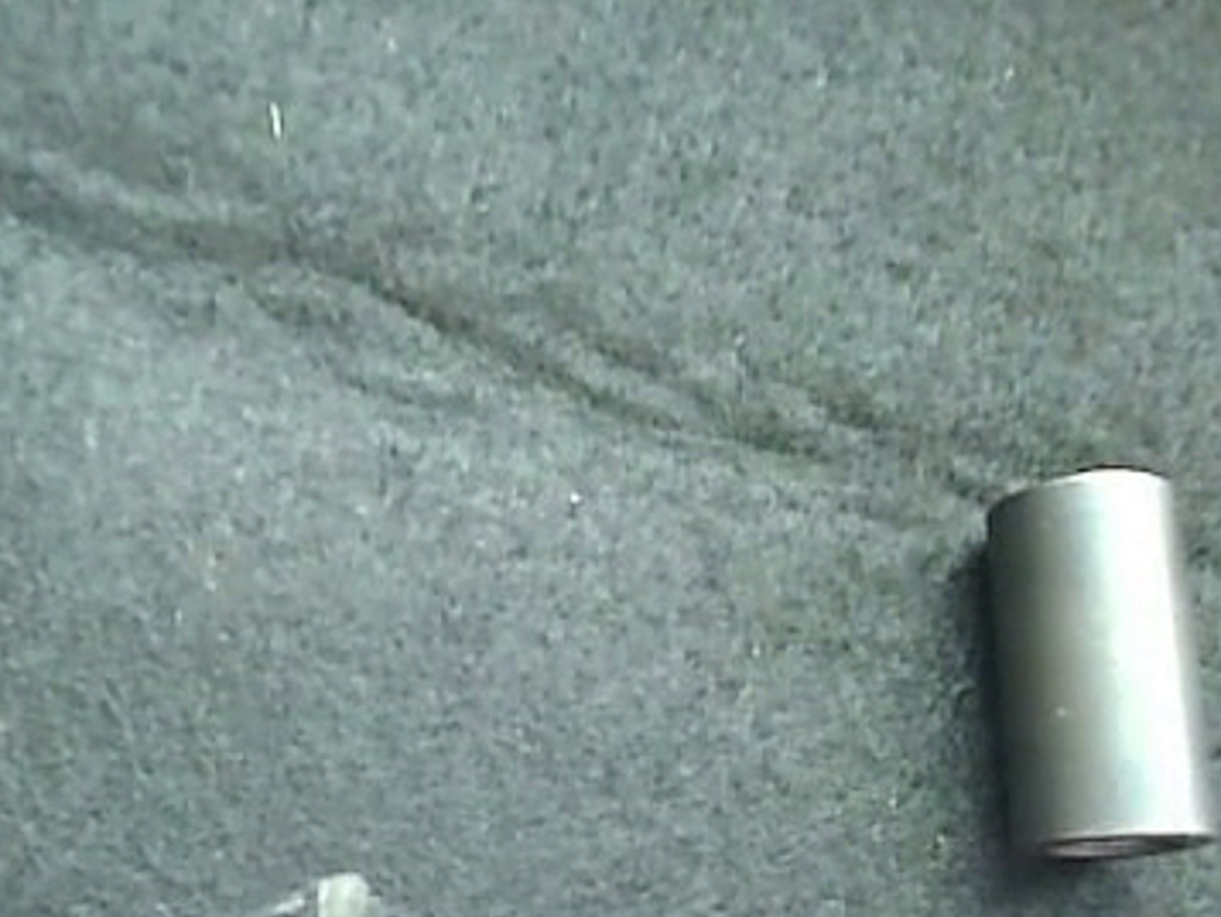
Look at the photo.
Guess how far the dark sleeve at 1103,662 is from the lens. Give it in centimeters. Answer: about 13.4 cm
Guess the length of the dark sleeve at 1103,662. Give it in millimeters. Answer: about 33 mm
